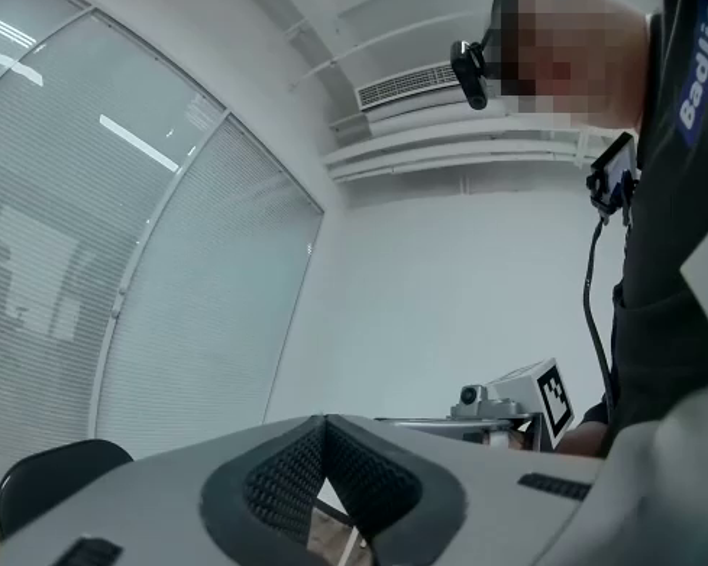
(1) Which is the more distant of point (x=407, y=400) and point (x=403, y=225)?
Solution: Point (x=403, y=225) is the farther one.
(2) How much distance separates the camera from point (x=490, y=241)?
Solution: 5.0 ft.
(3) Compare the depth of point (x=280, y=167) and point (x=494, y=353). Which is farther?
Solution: point (x=280, y=167)
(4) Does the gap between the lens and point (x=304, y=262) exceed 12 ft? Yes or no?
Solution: no
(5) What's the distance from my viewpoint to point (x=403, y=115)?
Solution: 5.4 ft or so.
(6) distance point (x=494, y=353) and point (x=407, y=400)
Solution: Around 2.1 ft, point to point.
